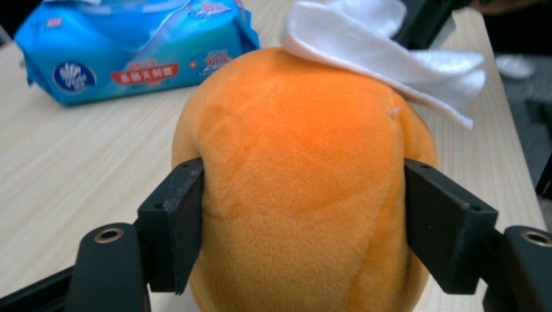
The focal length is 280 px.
- By how much does the camera's distance to the pack at <136, 53> exceed its distance to the wipe at <383, 48>? Report lengths in cm. A rough figure will do.
- I'd say 15 centimeters.
- Depth to the spot at pixel <3, 164>, please. Report lengths in cm. A rough figure will do.
- Approximately 23 centimeters.
- I want to know how far the spot at pixel <378, 74> is from the camera. Report lengths in cm. A rough figure will do.
- Approximately 10 centimeters.
- Tell me if the spot at pixel <397, 258> is beyond 10 centimeters from the camera.
- No.
- Q: distance between the spot at pixel <331, 287> and the pack at <136, 53>? Report lengths in cm. A rough figure will do.
- Estimated: 26 centimeters.
- Find the distance between the spot at pixel <227, 42> and the camera. Report lengths in cm. A rough figure will do.
- About 26 centimeters from the camera.
- depth from camera for the spot at pixel <203, 112>
Report lengths in cm. A rough figure will do.
- 9 centimeters or so.
